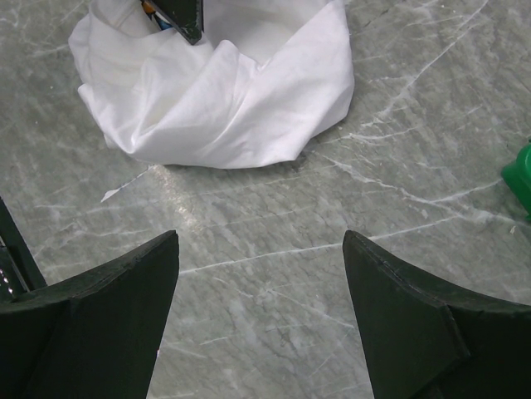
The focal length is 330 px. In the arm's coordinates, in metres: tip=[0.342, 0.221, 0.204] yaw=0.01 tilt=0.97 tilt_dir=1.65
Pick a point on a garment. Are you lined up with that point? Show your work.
Garment: at (241, 99)
Where the gripper would land if lowered vertically: (286, 233)
Offset right in the picture ≈ -0.035 m
Offset up in the picture ≈ 0.114 m
Picture right, in the arm's axes = (cos(yaw), sin(yaw)) = (cos(0.01), sin(0.01)) = (1.000, 0.010)
Picture up, in the arm's axes = (-sin(yaw), cos(yaw)) = (-0.010, 1.000)
Move = offset right * picture right + offset up * picture up = -0.035 * (1.000, 0.010) + 0.114 * (-0.010, 1.000) = (-0.036, 0.114) m
New position = tip + move = (0.342, 0.221) + (-0.036, 0.114) = (0.306, 0.335) m
Length of the move = sqrt((-0.036)^2 + 0.114^2) = 0.120 m
Lined up (within 0.02 m)? 0.120 >= 0.02, so no
